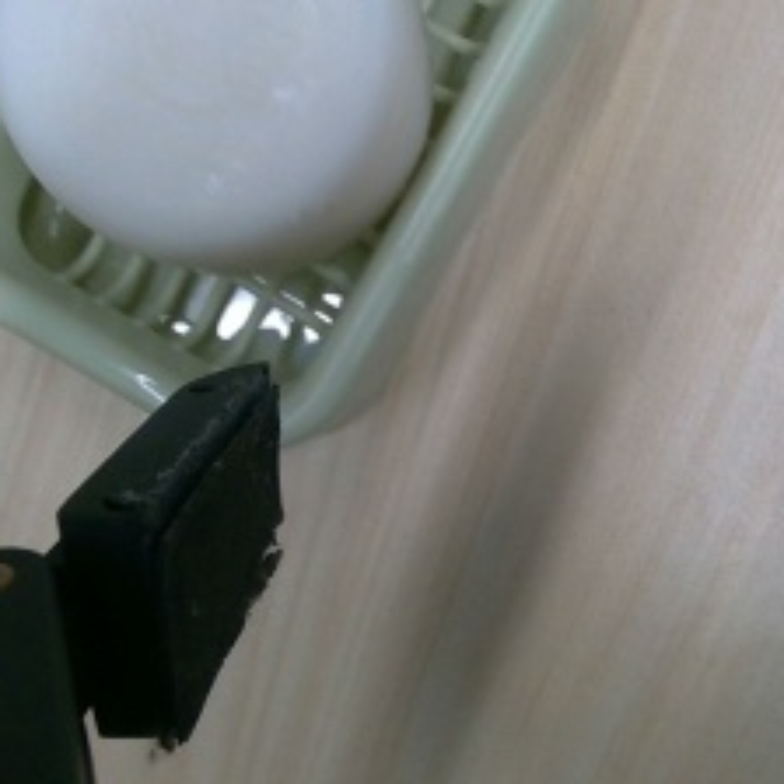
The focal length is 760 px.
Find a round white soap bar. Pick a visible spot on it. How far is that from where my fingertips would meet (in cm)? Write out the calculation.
Where the fingertips would meet: pixel (537, 414), depth ≈ 11.4 cm
Round white soap bar: pixel (211, 71), depth ≈ 10.6 cm
Ahead = object depth − fingertip depth = 10.6 − 11.4 = -0.8 cm
Right of the fingertips ≈ -4.6 cm
Down from the fingertips ≈ -4.9 cm
Straight-line distance = √(ahead² + right² + down²) = √((-0.8)² + (-4.6)² + (-4.9)²) = 6.8 cm
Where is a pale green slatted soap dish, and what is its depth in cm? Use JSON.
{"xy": [148, 320], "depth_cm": 14.9}
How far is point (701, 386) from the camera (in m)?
0.16
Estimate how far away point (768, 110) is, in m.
0.15
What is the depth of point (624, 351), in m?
0.16
